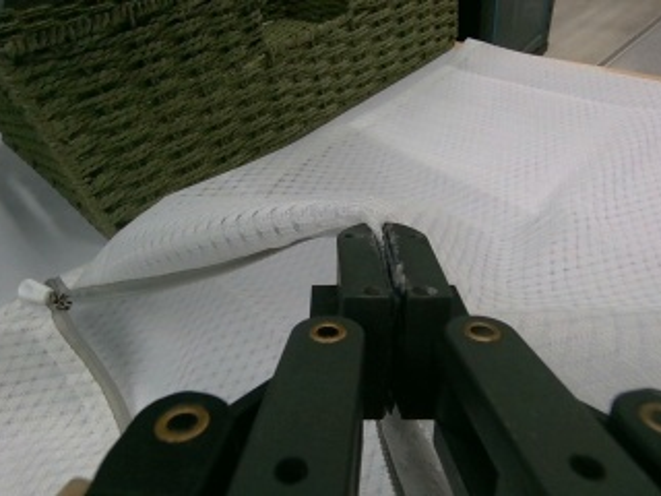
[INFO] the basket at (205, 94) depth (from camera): 284 millimeters
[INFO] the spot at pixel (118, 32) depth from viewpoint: 241 millimeters
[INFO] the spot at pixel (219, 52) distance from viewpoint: 280 millimeters
